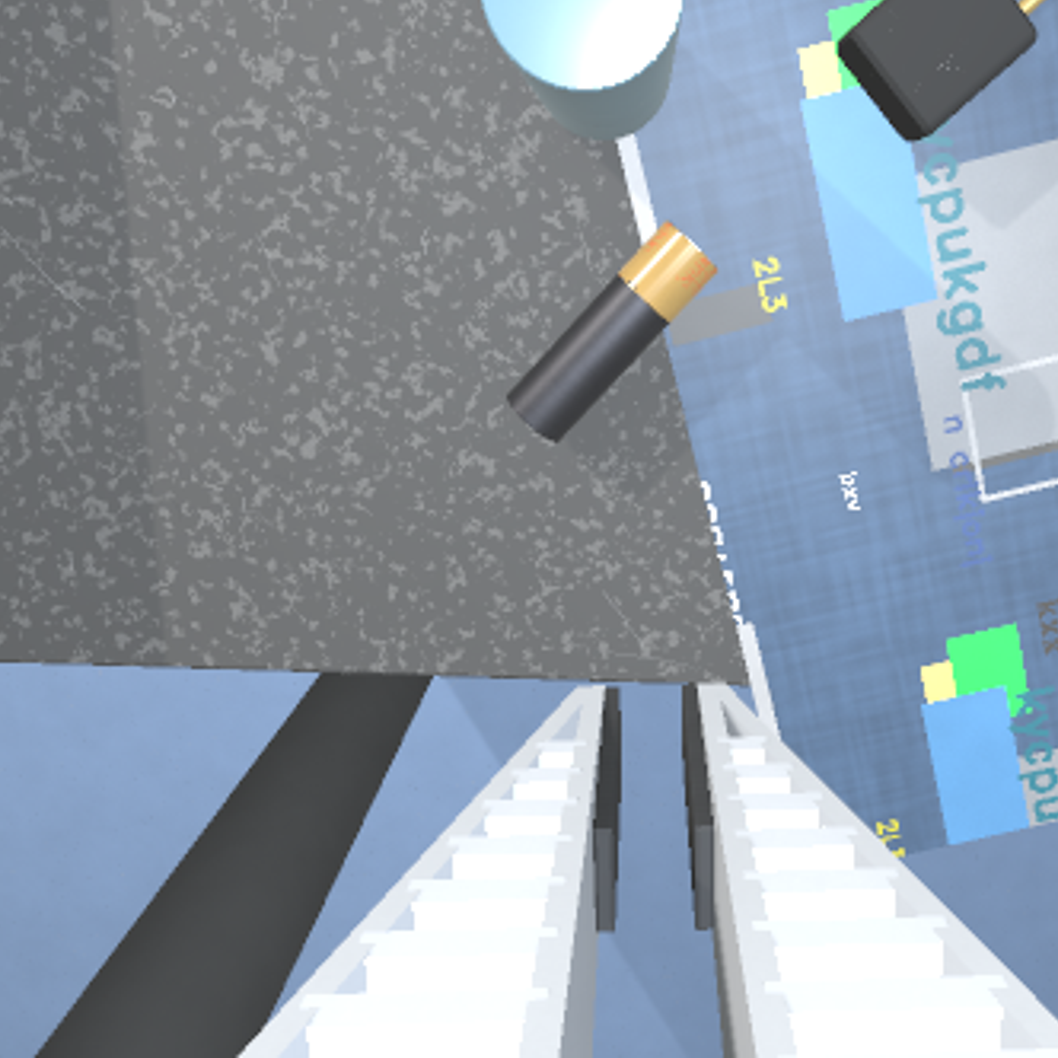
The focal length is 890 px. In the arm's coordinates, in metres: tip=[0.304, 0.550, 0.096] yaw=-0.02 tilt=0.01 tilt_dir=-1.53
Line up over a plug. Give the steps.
Plug: pixel (941, 33)
Spot straight below the gripper: (647, 491)
Gap right in the picture ≈ 0.079 m
Gap up in the picture ≈ 0.131 m
Picture right, in the arm's axes = (cos(yaw), sin(yaw)) = (cos(-0.02), sin(-0.02)) = (1.000, -0.020)
Picture up, in the arm's axes = (-sin(yaw), cos(yaw)) = (0.020, 1.000)
Move = gap right * picture right + gap up * picture up = 0.079 * (1.000, -0.020) + 0.131 * (0.020, 1.000) = (0.082, 0.129) m
Target = tip + move = (0.304, 0.550) + (0.082, 0.129) = (0.386, 0.679) m
Length of the move = sqrt(0.082^2 + 0.129^2) = 0.153 m
Lined up to begin with (within 0.02 m)? 0.153 >= 0.02, so no
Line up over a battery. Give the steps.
Battery: pixel (610, 333)
Spot straight below the gripper: (647, 491)
Gap right in the picture ≈ -0.010 m
Gap up in the picture ≈ 0.053 m
Picture right, in the arm's axes = (cos(yaw), sin(yaw)) = (cos(-0.02), sin(-0.02)) = (1.000, -0.020)
Picture up, in the arm's axes = (-sin(yaw), cos(yaw)) = (0.020, 1.000)
Move = gap right * picture right + gap up * picture up = -0.010 * (1.000, -0.020) + 0.053 * (0.020, 1.000) = (-0.009, 0.053) m
Target = tip + move = (0.304, 0.550) + (-0.009, 0.053) = (0.295, 0.603) m
Length of the move = sqrt((-0.009)^2 + 0.053^2) = 0.054 m
Lined up to begin with (within 0.02 m)? 0.054 >= 0.02, so no
